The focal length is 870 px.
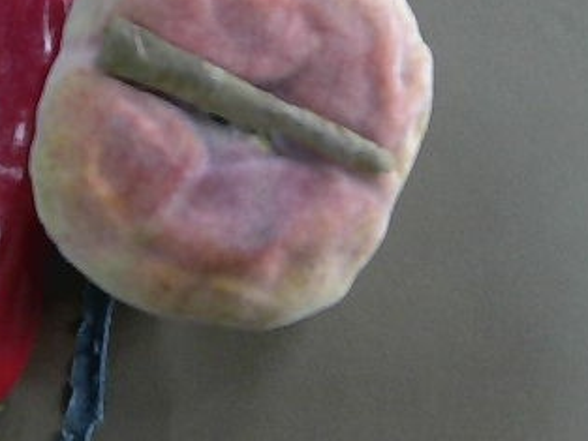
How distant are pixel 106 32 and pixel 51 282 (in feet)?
0.26

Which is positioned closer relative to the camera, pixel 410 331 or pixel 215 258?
pixel 215 258

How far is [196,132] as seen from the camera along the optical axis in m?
0.14

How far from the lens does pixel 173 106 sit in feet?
0.46

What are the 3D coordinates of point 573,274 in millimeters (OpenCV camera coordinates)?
(64, 12, 211)

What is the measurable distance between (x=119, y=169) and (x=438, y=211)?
0.09 meters

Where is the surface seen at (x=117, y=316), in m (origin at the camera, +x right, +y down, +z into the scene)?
(-0.041, 0.022, 0.200)

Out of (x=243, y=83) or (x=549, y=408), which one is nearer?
(x=243, y=83)

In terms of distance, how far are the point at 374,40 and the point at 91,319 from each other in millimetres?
97

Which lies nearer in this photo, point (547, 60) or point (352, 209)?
point (352, 209)

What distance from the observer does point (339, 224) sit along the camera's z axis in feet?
0.48

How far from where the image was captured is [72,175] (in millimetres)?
140

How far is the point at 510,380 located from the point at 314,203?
0.285 ft

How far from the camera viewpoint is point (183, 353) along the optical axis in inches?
7.93

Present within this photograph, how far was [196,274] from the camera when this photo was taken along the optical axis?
0.473 ft

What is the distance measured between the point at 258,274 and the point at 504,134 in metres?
0.09

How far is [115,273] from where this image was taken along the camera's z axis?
0.478 feet

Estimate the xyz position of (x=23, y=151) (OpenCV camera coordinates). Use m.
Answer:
(-0.056, -0.014, 0.174)

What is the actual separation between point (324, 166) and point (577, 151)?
0.302 feet

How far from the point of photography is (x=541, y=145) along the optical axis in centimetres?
21.2

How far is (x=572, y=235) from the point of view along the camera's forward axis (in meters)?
0.21
